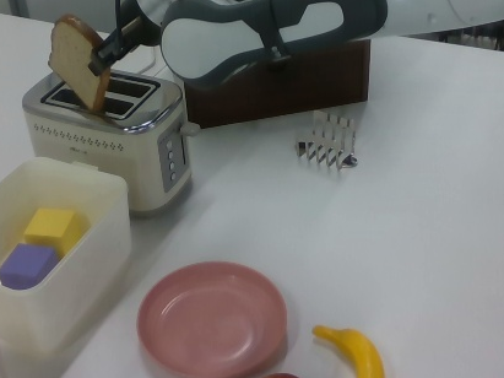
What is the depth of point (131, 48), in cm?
99.3
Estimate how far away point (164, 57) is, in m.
0.798
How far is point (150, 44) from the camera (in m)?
0.968
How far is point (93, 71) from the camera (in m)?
1.057
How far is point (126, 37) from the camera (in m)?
0.962
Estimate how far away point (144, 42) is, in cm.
96.1
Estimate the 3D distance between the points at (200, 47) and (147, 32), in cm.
19.3
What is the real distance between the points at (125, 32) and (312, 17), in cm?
32.8
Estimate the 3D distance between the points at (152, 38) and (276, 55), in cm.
26.2
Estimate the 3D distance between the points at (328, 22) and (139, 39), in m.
0.330
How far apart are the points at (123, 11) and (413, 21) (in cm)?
40.2
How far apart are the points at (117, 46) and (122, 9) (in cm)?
5.0
